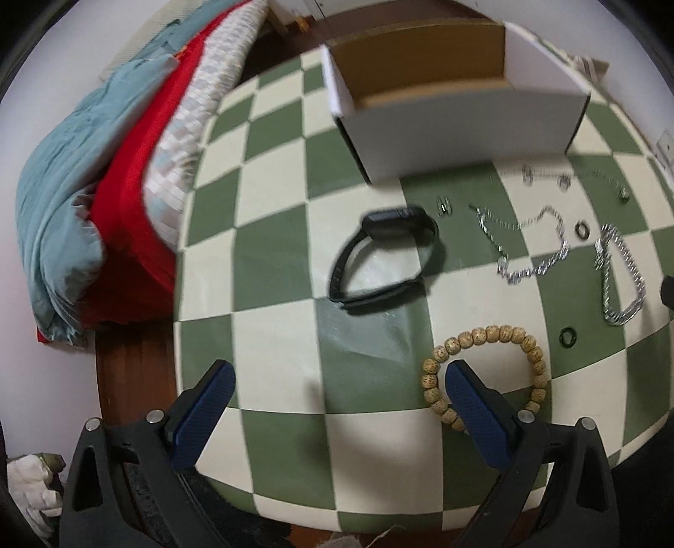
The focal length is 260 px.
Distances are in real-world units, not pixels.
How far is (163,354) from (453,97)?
1137mm

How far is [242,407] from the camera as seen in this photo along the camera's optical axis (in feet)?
0.591

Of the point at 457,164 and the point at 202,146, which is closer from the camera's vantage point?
the point at 457,164

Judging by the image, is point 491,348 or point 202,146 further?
point 202,146

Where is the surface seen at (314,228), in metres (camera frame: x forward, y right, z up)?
(0.192, -0.019, 0.044)

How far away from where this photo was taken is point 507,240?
0.464 ft

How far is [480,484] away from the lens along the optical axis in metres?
0.111

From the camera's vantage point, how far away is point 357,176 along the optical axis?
0.623 ft

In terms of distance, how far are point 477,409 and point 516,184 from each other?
157 mm

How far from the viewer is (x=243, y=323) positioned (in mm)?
196

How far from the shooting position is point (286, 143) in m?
0.228

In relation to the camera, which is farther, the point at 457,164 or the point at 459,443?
the point at 457,164

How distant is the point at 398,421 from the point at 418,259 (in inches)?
4.08

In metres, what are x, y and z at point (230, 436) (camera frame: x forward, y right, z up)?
(0.178, -0.092, -0.127)

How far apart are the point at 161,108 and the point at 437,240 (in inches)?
23.32

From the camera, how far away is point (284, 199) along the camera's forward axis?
0.688ft

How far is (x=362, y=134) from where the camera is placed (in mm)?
135

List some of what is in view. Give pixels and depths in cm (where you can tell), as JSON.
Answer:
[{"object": "green-and-cream checkered table", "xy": [274, 337], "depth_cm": 18.4}, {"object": "open white box", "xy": [459, 127], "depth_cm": 12.5}, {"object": "black wristband", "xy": [388, 261], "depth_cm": 16.7}, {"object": "wooden bead bracelet", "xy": [489, 333]}]
